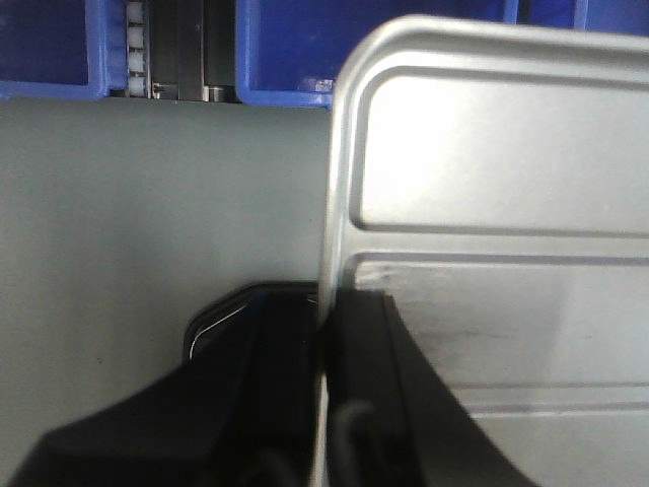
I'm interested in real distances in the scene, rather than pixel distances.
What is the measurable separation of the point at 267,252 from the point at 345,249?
2.844ft

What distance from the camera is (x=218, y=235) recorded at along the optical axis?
937 millimetres

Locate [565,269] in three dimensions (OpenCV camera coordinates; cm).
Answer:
(6.9, 1.3, 13.9)

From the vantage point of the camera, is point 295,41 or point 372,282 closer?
point 372,282

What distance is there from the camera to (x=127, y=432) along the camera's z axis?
62mm

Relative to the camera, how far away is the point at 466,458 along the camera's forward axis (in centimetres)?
6.4

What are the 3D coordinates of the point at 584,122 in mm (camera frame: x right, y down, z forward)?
(70, -26, 130)

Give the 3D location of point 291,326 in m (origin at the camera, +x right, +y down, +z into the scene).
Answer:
(-0.004, 0.021, 0.101)

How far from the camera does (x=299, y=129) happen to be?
3.396ft

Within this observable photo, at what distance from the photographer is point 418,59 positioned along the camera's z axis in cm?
11.9

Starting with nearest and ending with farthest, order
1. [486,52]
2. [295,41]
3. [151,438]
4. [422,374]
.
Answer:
[151,438], [422,374], [486,52], [295,41]

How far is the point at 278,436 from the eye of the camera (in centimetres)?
7.4

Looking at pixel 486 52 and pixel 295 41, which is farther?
pixel 295 41

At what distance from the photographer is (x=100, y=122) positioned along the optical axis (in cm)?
95.1

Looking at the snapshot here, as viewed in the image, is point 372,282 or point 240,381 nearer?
point 240,381

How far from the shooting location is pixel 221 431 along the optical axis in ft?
0.208

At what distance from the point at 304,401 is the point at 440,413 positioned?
0.83 inches

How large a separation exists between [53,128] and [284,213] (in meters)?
0.471

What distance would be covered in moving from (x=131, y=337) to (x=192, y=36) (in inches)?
21.82

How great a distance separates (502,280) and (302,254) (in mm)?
941

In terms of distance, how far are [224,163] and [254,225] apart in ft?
0.422

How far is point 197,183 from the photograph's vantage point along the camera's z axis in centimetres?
91.5

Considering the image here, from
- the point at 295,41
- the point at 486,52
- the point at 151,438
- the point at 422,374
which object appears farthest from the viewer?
the point at 295,41
